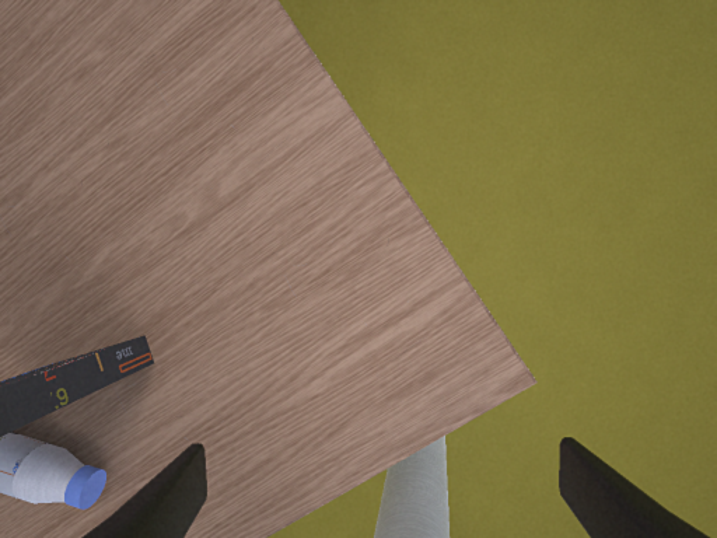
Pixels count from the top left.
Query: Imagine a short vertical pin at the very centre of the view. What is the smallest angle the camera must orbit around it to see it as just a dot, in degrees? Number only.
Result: 11
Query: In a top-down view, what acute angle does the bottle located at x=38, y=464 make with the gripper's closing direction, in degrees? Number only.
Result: 13
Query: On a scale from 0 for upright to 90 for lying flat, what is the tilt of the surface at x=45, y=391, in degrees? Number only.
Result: 0
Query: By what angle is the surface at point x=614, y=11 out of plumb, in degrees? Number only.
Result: 90
